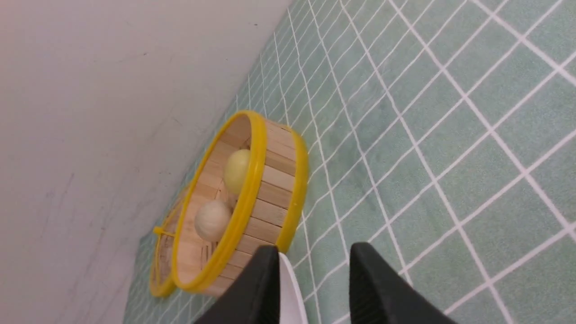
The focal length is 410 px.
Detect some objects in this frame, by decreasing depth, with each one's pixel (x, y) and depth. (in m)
1. beige round object: [212, 220], 0.531 m
2. beige round object: [236, 167], 0.473 m
3. wooden basket yellow trim: [211, 272], 0.415 m

